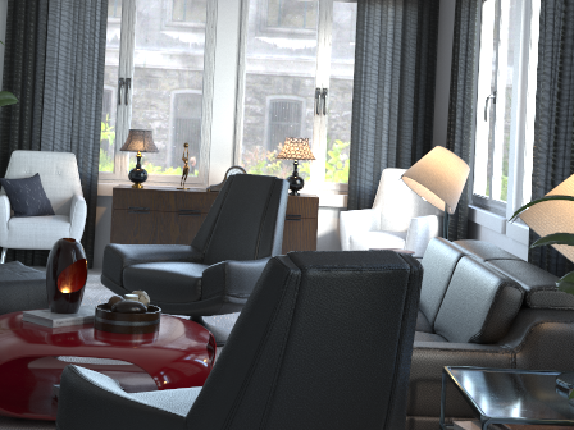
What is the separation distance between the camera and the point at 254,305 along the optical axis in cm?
244

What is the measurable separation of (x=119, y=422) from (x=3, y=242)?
16.1ft

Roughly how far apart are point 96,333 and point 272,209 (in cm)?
188

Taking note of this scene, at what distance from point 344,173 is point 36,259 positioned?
2272 millimetres

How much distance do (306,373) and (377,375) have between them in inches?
7.4

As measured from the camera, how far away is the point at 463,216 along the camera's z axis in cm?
739

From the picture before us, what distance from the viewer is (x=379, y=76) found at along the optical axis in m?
8.02

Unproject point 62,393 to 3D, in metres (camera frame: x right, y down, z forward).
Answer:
(-0.57, 0.45, 2.92)

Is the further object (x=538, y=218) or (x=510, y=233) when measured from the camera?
(x=510, y=233)

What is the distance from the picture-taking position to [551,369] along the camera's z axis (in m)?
3.49

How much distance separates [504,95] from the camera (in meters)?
7.05

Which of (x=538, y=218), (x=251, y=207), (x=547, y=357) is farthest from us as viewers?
(x=251, y=207)

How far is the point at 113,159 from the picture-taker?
26.9 feet

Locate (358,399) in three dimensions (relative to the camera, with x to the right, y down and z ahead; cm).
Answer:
(16, 41, 258)

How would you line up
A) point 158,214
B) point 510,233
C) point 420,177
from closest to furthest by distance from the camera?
point 420,177, point 510,233, point 158,214

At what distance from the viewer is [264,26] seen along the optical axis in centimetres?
814

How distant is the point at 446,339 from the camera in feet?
13.7

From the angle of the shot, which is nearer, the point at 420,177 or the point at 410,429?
the point at 410,429

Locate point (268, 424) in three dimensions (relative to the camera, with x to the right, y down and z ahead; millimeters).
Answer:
(-40, 448, 2497)

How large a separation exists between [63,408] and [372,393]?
2.68ft

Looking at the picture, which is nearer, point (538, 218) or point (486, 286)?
point (538, 218)

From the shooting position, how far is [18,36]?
792 centimetres

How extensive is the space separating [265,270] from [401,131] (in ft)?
18.8
